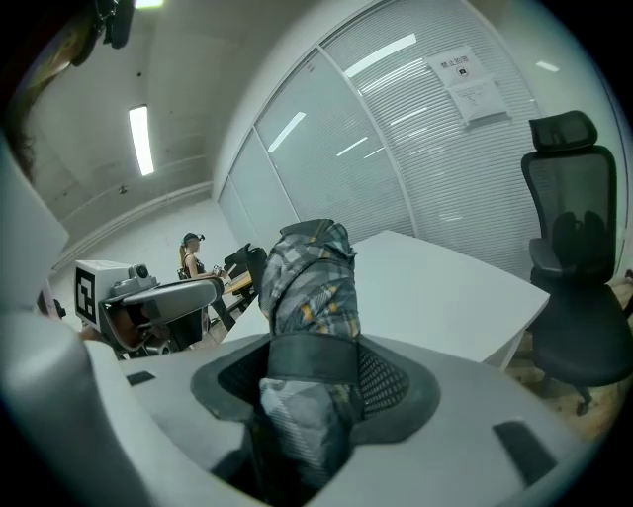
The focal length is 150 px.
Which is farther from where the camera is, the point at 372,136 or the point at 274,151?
the point at 274,151

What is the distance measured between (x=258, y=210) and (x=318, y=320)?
2.14 metres

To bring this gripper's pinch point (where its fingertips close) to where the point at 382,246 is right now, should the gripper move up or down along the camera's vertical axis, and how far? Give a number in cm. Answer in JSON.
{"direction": "up", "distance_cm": 11.0}

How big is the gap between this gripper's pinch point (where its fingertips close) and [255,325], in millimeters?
590

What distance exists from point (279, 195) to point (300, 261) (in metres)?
1.68

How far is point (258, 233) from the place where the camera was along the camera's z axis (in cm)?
220.3

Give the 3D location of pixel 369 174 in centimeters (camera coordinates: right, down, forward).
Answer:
(37.2, -58.3, 96.2)

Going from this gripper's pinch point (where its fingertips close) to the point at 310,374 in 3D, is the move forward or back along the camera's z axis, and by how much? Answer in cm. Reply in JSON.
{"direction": "back", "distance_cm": 5.1}

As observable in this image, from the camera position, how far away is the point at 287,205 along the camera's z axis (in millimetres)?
1576

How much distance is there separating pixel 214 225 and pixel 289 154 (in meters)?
2.35

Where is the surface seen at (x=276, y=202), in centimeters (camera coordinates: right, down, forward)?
(-47.4, -62.9, 165.6)

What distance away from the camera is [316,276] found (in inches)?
3.42

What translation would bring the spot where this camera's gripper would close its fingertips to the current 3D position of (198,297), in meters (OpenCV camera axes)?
(-0.118, -0.010, 0.024)

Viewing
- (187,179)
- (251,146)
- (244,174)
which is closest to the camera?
(251,146)

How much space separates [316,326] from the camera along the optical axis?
0.242ft

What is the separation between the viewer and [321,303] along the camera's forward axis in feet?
0.26

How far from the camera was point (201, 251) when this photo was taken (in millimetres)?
2502

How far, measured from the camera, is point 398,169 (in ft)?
2.71

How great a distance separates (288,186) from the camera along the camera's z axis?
1446mm

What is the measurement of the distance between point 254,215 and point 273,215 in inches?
17.96

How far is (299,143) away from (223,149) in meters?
1.54

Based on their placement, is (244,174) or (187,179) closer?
(244,174)

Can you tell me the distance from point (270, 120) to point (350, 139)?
0.90 m

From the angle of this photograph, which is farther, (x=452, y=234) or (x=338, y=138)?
(x=338, y=138)

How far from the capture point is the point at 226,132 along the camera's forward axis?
5.074ft

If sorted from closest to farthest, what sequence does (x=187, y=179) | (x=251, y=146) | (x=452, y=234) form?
(x=452, y=234), (x=251, y=146), (x=187, y=179)

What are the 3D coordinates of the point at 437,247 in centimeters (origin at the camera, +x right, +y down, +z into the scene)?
(47.8, -3.8, 50.2)
